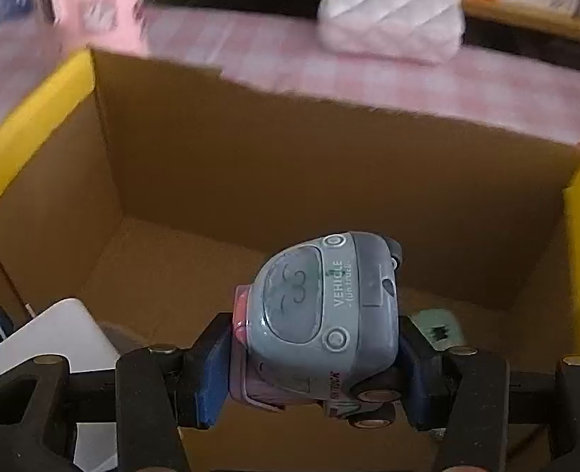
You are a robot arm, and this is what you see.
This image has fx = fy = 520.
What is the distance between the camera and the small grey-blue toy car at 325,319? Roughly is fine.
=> about 11 centimeters
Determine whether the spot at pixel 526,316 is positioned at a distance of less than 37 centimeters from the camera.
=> yep
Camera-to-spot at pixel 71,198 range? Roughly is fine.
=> about 25 centimeters
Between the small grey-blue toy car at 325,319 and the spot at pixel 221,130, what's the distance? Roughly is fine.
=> about 15 centimeters
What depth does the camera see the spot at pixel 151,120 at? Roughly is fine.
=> about 25 centimeters
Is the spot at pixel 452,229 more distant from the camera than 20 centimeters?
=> yep
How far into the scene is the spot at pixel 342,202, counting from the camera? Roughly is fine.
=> about 25 centimeters
